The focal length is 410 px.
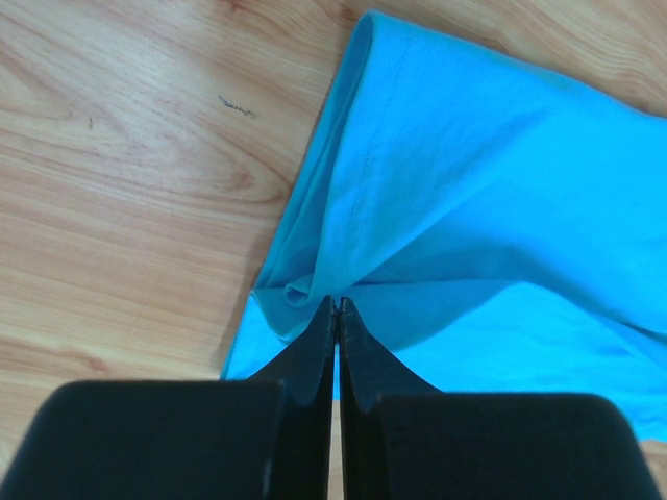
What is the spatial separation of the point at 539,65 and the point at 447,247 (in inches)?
3.26

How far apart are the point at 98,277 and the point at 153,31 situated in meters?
0.097

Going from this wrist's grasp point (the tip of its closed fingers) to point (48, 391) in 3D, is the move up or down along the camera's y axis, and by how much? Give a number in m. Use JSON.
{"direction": "down", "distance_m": 0.045}

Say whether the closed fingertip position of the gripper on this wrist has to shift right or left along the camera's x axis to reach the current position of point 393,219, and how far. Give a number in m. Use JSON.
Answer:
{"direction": "right", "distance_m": 0.023}

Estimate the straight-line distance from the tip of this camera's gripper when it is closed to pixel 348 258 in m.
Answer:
0.029

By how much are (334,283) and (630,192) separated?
0.497ft

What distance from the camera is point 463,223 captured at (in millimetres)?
186

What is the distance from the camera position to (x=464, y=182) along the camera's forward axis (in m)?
0.170

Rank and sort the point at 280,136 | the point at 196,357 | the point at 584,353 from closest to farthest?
the point at 280,136 → the point at 196,357 → the point at 584,353

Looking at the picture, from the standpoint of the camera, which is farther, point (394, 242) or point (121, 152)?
point (394, 242)

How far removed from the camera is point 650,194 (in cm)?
19.8

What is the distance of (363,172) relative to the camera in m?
0.158

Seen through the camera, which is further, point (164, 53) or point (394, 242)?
point (394, 242)

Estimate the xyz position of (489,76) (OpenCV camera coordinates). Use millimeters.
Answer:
(54, -64, 145)

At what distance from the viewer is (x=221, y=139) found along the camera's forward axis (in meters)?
0.144

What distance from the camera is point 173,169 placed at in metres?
0.146

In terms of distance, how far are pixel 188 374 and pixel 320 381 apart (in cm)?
15.0

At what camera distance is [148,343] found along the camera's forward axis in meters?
0.187

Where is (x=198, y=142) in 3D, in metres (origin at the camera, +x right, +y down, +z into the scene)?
(-0.050, -0.039, 0.143)

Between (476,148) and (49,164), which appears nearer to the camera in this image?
(49,164)

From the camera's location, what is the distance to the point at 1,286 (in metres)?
0.157

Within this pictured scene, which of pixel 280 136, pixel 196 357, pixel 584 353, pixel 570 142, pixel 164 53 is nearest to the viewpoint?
pixel 164 53

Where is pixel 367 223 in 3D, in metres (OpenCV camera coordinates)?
(0.011, -0.012, 0.168)

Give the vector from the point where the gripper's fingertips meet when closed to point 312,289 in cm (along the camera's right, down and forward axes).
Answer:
(-1.1, -0.5, 2.1)

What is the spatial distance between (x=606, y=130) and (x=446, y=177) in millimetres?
72

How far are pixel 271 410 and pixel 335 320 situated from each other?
0.089 meters

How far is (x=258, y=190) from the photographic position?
0.157 m
